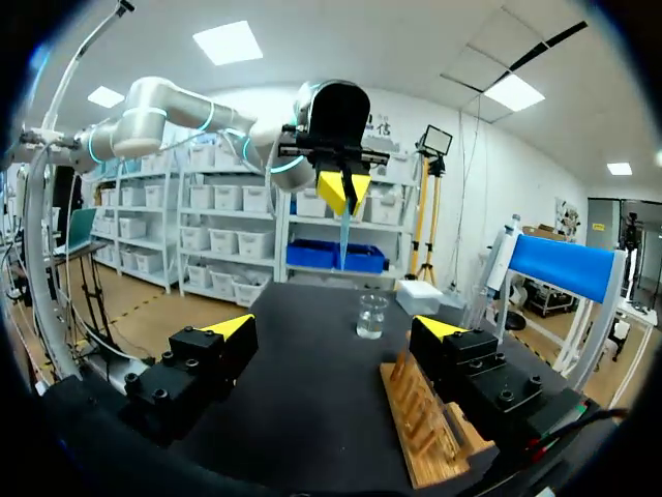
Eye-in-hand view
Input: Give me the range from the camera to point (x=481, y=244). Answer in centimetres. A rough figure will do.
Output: 245 cm.
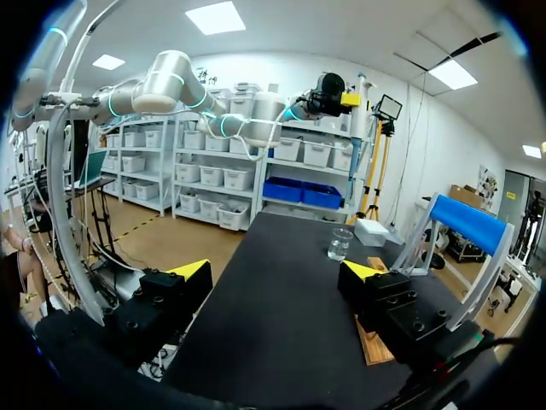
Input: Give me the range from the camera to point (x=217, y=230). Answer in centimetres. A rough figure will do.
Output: 214 cm.
